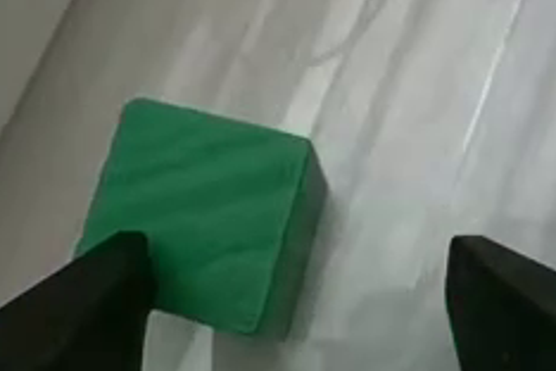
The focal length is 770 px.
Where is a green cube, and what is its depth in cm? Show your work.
Position in the image: (210, 210)
Edges: (175, 313), (230, 120)
Span in the image = √((230 − 175)² + (313 − 120)²) = 201 px
Real span ≈ 2.8 cm
Depth = focal length × real span ÷ span in the image = 770 × 2.8 ÷ 201 = 10.7 cm
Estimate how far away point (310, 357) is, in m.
0.13
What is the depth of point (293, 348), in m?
0.13
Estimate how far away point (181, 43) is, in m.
0.14
